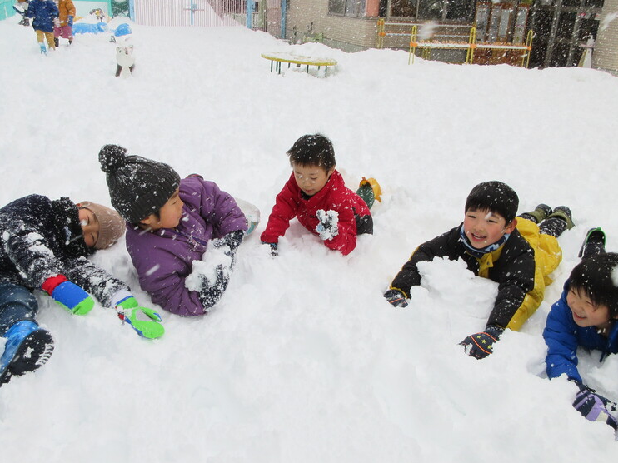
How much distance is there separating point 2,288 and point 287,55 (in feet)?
31.5

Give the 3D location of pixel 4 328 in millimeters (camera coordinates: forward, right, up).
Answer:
(2371, -1500, -477)

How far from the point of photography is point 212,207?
323cm

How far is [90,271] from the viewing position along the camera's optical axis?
276 centimetres

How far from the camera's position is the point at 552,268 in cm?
322

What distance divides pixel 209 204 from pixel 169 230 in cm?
47

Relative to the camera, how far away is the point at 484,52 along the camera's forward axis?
48.9ft

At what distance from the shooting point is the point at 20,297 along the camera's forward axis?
252 centimetres

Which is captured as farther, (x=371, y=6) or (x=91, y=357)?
(x=371, y=6)

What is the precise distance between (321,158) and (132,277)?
4.67 ft

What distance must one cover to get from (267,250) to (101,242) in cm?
110

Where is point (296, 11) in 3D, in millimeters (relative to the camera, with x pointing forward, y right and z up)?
(18578, -477, 8287)

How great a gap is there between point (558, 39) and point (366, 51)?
17.6ft

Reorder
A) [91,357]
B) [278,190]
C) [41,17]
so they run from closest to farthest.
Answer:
[91,357]
[278,190]
[41,17]

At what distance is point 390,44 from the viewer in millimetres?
14277

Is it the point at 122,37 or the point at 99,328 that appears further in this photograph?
the point at 122,37

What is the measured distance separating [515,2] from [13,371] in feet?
53.0

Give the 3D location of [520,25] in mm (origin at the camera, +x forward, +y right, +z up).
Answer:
(14373, 6051, 5924)

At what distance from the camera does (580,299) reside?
239cm

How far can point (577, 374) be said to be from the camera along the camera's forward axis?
236 centimetres

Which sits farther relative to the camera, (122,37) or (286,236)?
(122,37)

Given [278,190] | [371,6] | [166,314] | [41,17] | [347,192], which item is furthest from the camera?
[371,6]

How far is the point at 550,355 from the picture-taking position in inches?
97.2
